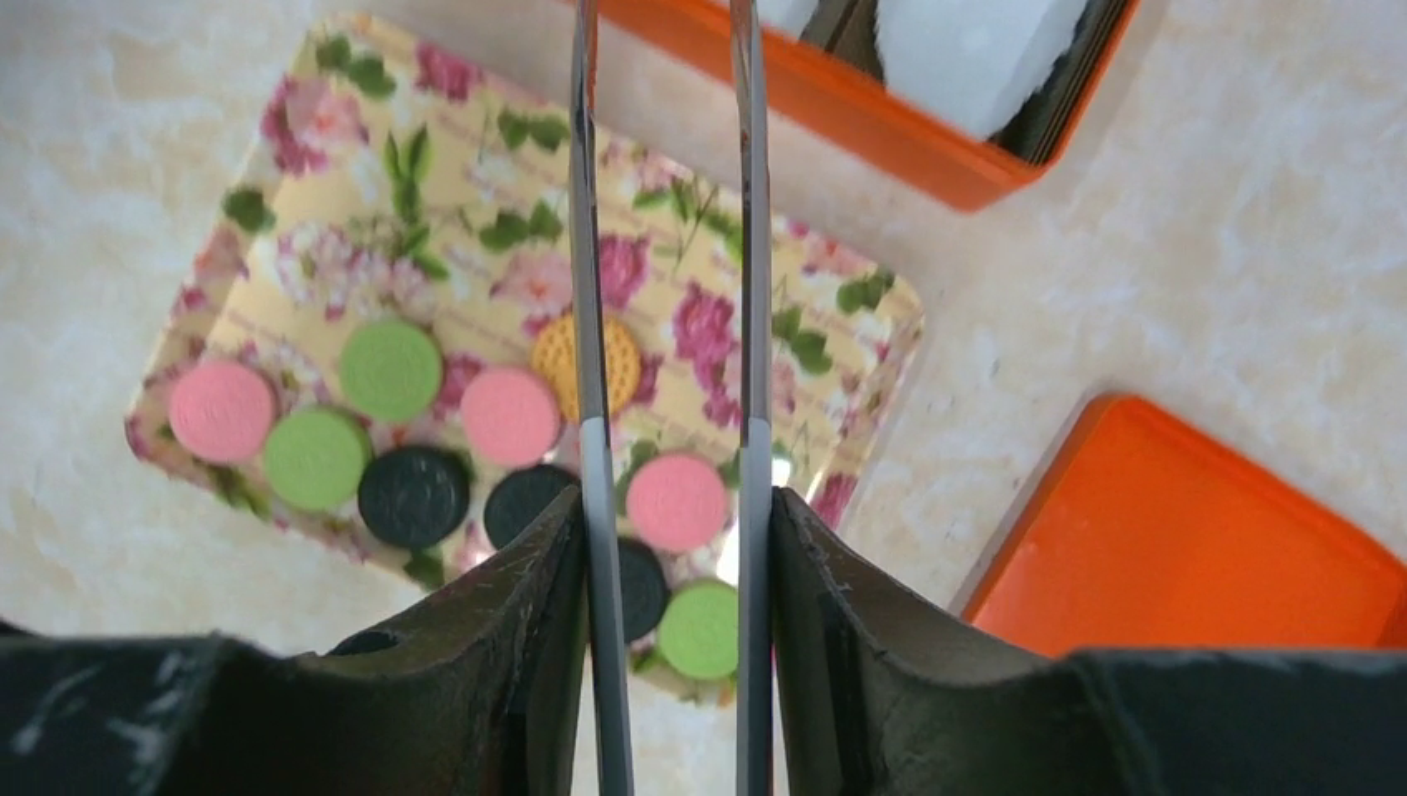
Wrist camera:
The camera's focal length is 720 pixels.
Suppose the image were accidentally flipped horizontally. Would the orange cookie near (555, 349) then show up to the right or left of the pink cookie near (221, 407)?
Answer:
left
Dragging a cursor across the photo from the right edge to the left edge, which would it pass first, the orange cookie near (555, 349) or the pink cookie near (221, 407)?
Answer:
the orange cookie
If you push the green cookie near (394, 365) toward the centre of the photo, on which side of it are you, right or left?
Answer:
left
